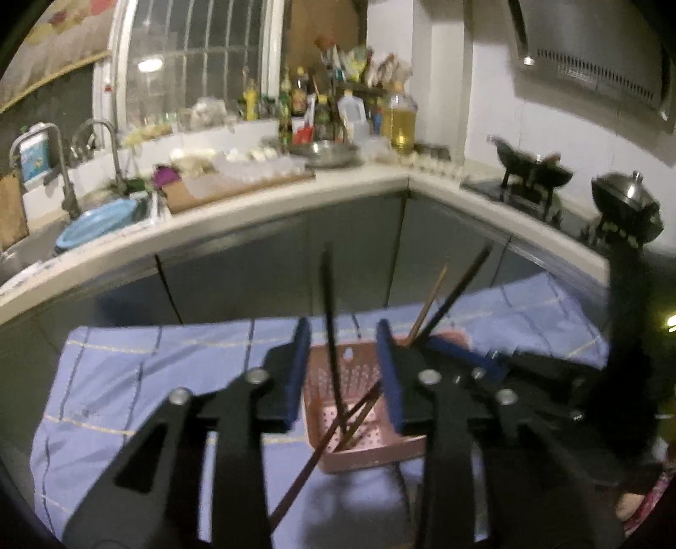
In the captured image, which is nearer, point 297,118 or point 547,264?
point 547,264

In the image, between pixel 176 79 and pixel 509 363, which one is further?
pixel 176 79

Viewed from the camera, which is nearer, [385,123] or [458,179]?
[458,179]

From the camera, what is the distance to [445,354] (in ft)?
0.453

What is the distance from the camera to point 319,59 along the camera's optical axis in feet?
2.740

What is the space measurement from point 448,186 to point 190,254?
28.26 inches

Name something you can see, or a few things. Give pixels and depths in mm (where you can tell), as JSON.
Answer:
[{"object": "black chopstick", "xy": [332, 338]}, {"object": "kitchen counter", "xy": [254, 203], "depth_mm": 516}, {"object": "cutting board", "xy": [237, 186], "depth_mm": 562}, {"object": "blue checked cloth", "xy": [127, 380]}, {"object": "pink perforated basket", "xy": [355, 380], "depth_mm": 246}]

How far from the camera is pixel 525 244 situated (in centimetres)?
55.6

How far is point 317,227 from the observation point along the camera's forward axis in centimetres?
65.8

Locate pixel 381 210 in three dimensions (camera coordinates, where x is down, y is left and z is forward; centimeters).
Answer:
(-17.5, -12.1, 78.9)

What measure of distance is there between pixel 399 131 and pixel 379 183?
0.366 metres

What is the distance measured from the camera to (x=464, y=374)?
119 mm

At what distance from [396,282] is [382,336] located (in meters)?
0.925

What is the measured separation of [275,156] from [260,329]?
0.523m

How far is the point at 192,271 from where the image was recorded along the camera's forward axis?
487mm

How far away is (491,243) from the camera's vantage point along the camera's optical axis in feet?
2.090

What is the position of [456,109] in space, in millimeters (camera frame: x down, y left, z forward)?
(-707, -512, 927)

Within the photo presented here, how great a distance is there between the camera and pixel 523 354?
0.136m
